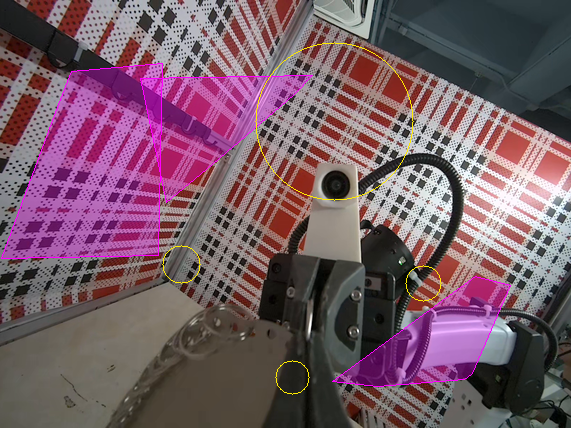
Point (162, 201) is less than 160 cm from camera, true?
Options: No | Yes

Yes

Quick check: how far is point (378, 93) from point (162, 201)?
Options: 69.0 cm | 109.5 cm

69.0 cm

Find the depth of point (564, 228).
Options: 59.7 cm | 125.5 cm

59.7 cm

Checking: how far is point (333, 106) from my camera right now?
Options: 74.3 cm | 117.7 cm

74.3 cm

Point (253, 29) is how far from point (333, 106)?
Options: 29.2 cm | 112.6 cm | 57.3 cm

29.2 cm

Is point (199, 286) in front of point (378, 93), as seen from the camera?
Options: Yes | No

No

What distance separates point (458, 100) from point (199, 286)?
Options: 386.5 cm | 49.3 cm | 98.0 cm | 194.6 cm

98.0 cm

